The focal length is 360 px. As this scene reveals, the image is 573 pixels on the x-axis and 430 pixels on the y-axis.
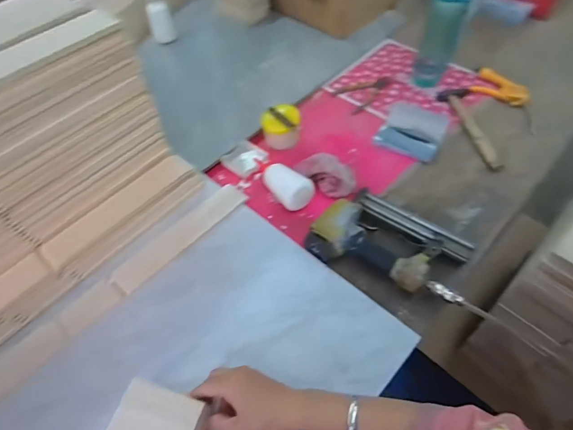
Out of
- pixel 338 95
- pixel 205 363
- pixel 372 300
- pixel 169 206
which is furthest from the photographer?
pixel 338 95

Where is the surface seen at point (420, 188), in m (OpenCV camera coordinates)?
(0.260, -0.050, 0.711)

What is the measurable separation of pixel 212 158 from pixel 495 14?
37.77 inches

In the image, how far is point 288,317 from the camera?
21.45 inches

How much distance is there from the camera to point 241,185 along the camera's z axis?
74.2 centimetres

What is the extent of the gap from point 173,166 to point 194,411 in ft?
1.414

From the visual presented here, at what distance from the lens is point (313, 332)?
0.531 meters

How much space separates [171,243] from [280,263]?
227 mm

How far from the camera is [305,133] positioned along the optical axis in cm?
82.7

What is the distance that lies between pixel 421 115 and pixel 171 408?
734 mm

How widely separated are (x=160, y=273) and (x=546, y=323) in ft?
2.008

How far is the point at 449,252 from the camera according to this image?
0.583m

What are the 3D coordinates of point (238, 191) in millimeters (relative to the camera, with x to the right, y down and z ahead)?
(-97, -46, 715)

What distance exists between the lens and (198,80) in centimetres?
85.6

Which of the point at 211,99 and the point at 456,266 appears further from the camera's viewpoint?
the point at 211,99

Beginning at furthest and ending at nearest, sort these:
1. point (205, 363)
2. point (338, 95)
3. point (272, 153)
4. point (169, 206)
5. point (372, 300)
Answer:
point (338, 95) > point (272, 153) > point (169, 206) > point (372, 300) > point (205, 363)

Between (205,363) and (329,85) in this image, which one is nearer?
(205,363)

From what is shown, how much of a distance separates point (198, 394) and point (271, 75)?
745 millimetres

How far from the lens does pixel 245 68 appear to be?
2.991 feet

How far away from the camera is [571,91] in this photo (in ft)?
2.917

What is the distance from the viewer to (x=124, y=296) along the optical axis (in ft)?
1.860

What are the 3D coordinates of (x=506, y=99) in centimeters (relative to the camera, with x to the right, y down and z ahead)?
(49.2, -25.6, 83.5)

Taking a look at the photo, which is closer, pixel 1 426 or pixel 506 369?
pixel 1 426
